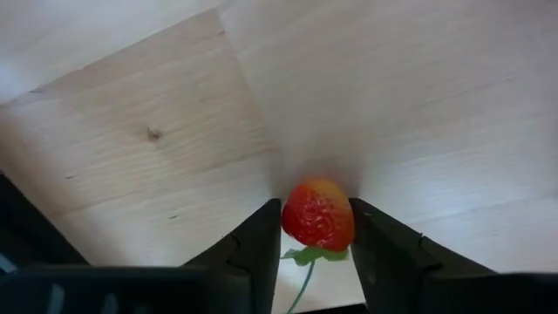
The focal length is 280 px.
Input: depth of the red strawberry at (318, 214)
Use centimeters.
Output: 9.1 cm.
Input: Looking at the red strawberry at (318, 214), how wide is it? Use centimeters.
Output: 2.4 cm.
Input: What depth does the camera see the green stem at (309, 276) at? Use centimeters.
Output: 13.2 cm.
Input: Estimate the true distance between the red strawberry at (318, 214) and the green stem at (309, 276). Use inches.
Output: 2.2 in.
